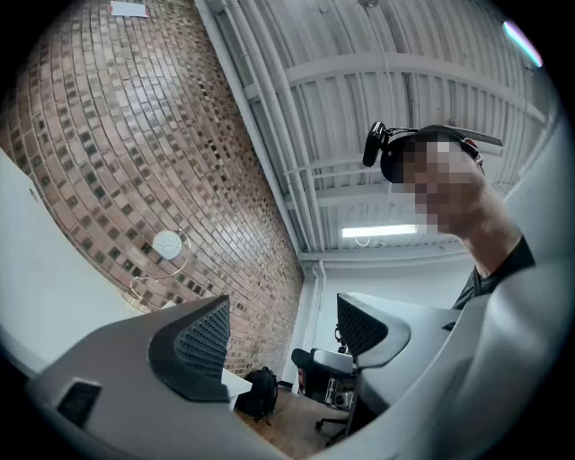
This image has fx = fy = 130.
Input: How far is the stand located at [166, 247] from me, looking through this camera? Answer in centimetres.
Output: Close to 46.9 centimetres.
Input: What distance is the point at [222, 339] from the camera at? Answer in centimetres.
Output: Depth: 6.9 centimetres.
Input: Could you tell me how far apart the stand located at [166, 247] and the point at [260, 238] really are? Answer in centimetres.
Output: The distance is about 105.8 centimetres.
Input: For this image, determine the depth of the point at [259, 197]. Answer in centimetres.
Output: Approximately 149.8 centimetres.
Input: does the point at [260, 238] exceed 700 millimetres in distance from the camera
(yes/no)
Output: yes
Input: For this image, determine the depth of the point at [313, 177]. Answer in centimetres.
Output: Somewhere near 170.5 centimetres.
